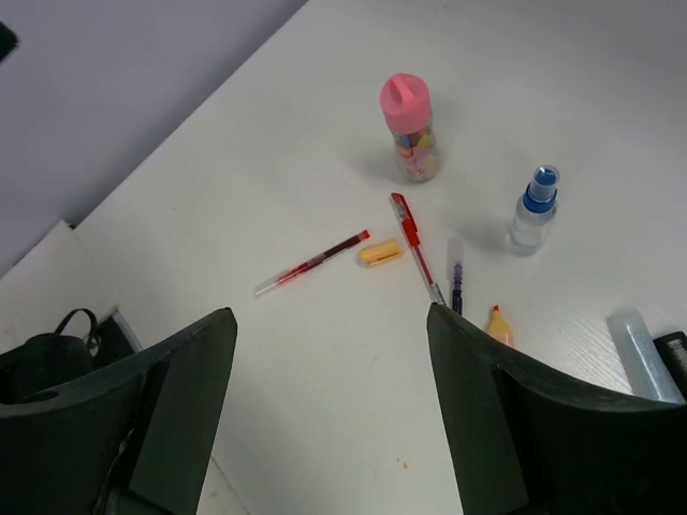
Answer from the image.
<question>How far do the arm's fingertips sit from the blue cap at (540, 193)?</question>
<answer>22.1 cm</answer>
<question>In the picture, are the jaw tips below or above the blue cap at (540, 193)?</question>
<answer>below</answer>
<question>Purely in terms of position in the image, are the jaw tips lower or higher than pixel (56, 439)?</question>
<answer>higher</answer>
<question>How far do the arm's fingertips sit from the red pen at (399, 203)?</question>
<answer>32.0 cm</answer>
